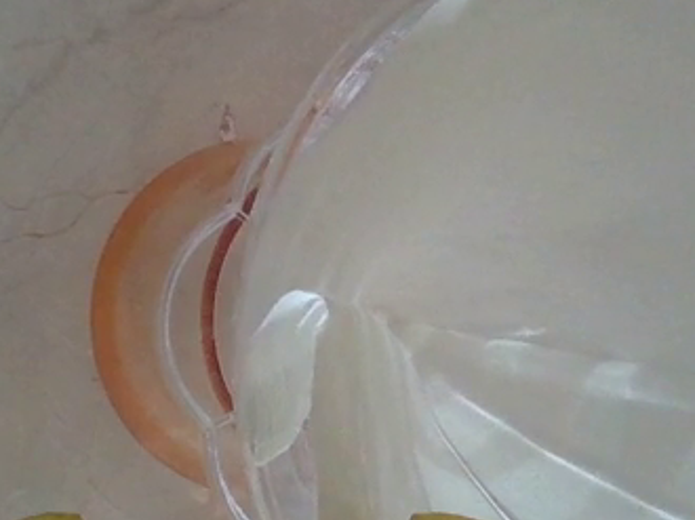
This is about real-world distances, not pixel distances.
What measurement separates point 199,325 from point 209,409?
0.084ft

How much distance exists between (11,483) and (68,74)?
0.396ft

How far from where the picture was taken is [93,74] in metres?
0.24

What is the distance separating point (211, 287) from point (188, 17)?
8.5 cm

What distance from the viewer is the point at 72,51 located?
24.0 centimetres

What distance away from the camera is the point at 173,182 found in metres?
0.25

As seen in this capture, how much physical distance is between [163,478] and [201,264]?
0.214 ft

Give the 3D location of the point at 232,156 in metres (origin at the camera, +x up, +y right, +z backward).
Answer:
(0.032, -0.036, -0.256)

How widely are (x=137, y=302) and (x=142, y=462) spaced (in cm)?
4.7

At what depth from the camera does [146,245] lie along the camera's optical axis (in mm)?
244

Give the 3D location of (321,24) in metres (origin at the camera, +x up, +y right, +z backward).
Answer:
(0.078, -0.009, -0.272)

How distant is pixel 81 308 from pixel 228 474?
6.7 cm

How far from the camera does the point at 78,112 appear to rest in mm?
239

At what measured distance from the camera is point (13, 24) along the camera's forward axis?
0.23 meters

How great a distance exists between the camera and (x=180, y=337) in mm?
247

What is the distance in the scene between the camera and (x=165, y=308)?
24.6 cm

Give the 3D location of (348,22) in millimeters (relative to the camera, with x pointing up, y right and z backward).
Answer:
(79, 0, -275)

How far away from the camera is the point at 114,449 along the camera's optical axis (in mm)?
238
